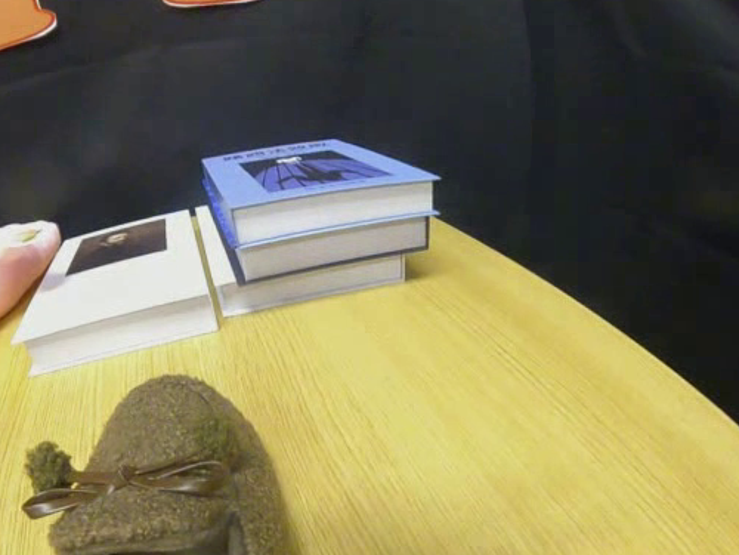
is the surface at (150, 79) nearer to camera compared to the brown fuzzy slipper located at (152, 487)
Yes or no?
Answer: no
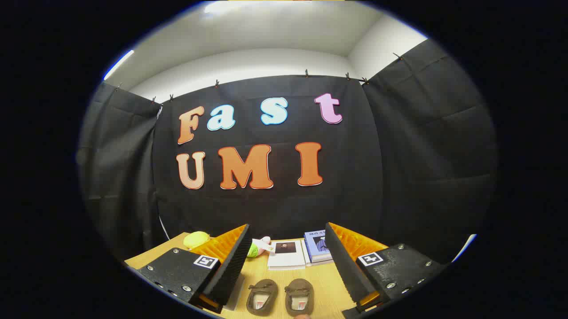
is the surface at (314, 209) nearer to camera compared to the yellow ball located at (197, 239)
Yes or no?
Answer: no
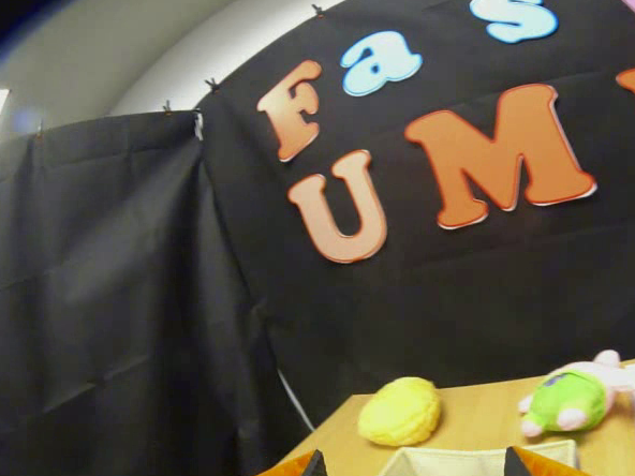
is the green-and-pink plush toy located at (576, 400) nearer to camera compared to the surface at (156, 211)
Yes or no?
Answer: yes
